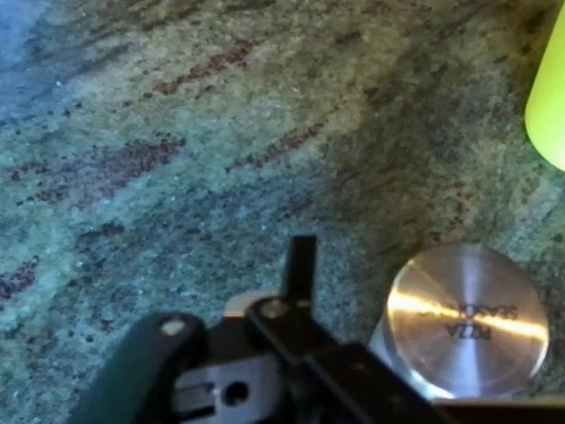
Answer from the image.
the depth at the point at 499,90?
A: 11.7 in
B: 23.2 in
C: 92.1 in
D: 46.2 in
Answer:
A
The point at 23,386 closer than the point at 502,44?
A: No
B: Yes
Answer:
B
The point at 47,30 — depth?
A: 12.4 in
B: 26.7 in
Answer:
A
Is the point at 480,196 or is the point at 375,28 the farther one from the camera?
A: the point at 375,28
B: the point at 480,196
Answer:
A
